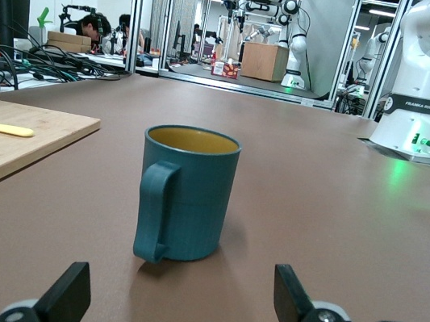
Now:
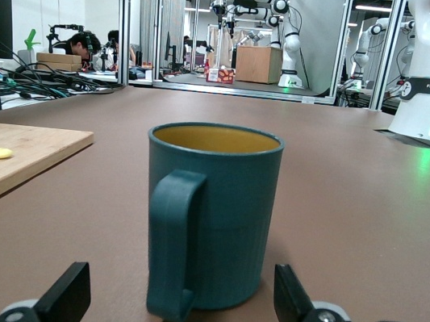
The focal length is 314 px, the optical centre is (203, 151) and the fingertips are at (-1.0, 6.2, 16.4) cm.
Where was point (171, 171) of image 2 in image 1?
[157, 161]
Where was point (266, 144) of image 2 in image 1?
[228, 148]
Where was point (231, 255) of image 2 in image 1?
[194, 223]
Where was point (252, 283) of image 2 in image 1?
[209, 245]
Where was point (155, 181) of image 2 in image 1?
[146, 166]
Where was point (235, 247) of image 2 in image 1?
[198, 217]
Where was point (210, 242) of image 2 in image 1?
[180, 211]
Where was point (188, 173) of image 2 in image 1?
[168, 163]
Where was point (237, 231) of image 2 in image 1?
[200, 206]
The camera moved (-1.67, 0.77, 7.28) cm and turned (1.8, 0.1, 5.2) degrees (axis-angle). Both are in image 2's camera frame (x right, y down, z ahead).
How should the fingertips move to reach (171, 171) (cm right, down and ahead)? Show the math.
Same point in image 1: (157, 161)
Lens distortion: small
Without the rotation = (157, 161) rotated by (-1.8, -0.1, -5.2) degrees = (158, 175)
Shift in x = 158 − 171 = -13 px
Pixels from centre = 158 − 203 = -45 px
Depth = (focal length × move right − pixels from centre × move ahead) / shift = (314 × (-1.67) − (-45) × 7.28) / (-13) = (-524.38 − (-327.6)) / (-13) = -196.78 / (-13) = 15.1 cm
Right of the camera = (x − centre x) × depth / focal length = (171 − 203) × 15.1 / 314 = -1.5 cm
Down from the camera = (y − centre y) × depth / focal length = (171 − 151) × 15.1 / 314 = 1.0 cm
From the fingertips = (right, down, depth) − fingertips = (-1.5, 1.0, 15.1) − (-1.0, 6.2, 16.4) = (-0.5, -5.2, -1.3) cm
Between the fingers? no
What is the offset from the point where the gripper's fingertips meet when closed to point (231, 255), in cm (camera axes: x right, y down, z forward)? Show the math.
Same point in image 1: (194, 223)
Lens distortion: small
Without the rotation = (194, 223) rotated by (-1.8, -0.1, -5.2) degrees = (200, 234)
Shift in x = 200 − 231 = -31 px
Pixels from centre = 200 − 203 = -3 px
Depth = (focal length × move right − pixels from centre × move ahead) / shift = (314 × (-1.67) − (-3) × 7.28) / (-31) = (-524.38 − (-21.84)) / (-31) = -502.54 / (-31) = 16.2 cm
Right of the camera = (x − centre x) × depth / focal length = (231 − 203) × 16.2 / 314 = 1.4 cm
Down from the camera = (y − centre y) × depth / focal length = (255 − 151) × 16.2 / 314 = 5.4 cm
From the fingertips = (right, down, depth) − fingertips = (1.4, 5.4, 16.2) − (-1.0, 6.2, 16.4) = (2.4, -0.8, -0.2) cm
Between the fingers? maybe
